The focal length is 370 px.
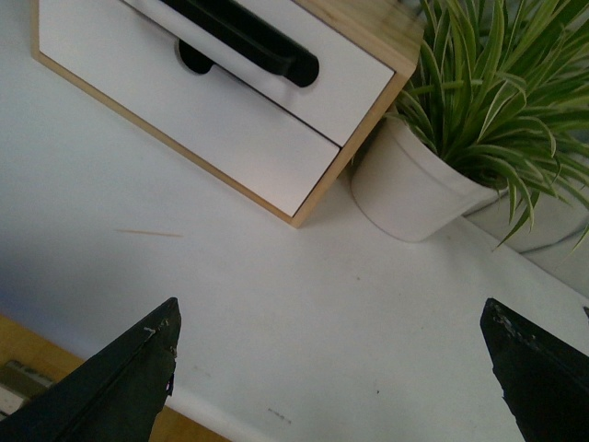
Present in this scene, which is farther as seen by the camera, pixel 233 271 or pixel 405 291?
pixel 405 291

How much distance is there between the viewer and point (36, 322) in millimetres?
243

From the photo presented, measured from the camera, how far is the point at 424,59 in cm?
39.5

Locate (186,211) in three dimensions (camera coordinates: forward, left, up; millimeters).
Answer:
(365, 108, 14)

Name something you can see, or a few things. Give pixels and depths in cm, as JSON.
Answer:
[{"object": "drawer", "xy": [345, 77], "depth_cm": 30.2}]

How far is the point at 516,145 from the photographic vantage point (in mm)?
403

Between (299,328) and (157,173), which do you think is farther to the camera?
(157,173)

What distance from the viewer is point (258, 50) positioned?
0.926ft

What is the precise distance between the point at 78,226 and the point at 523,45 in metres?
0.443

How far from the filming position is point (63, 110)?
37.7cm

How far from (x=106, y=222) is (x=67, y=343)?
0.364 ft

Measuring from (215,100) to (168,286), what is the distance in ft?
0.600

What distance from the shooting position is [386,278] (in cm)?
44.2

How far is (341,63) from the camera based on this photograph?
0.297m

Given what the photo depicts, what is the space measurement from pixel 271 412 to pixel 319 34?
295mm

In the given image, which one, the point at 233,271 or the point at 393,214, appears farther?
the point at 393,214

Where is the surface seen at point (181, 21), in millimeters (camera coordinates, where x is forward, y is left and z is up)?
(313, 97, 176)

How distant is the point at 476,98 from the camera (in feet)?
1.261
